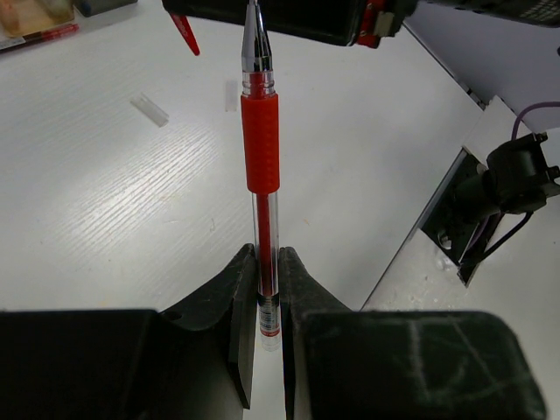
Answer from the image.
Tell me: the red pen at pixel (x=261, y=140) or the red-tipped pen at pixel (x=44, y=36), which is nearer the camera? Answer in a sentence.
Comparing how far the red pen at pixel (x=261, y=140) and the red-tipped pen at pixel (x=44, y=36) are from the camera, the nearer is the red pen.
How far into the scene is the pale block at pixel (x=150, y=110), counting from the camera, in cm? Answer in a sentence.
Seen from the camera, the pale block at pixel (x=150, y=110) lies at a depth of 38.6 cm.
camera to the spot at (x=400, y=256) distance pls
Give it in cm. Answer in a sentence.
Looking through the camera, the spot at (x=400, y=256) is about 45.9 cm away.
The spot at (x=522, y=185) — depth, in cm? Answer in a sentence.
From the lens, the spot at (x=522, y=185) is about 40.6 cm away.
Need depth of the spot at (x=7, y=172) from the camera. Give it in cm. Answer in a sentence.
From the viewpoint of this photo, the spot at (x=7, y=172) is 31.2 cm away.
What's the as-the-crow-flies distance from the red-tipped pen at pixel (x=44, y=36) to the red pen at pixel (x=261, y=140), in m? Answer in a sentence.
The straight-line distance between the red-tipped pen at pixel (x=44, y=36) and the red pen at pixel (x=261, y=140) is 0.403 m.
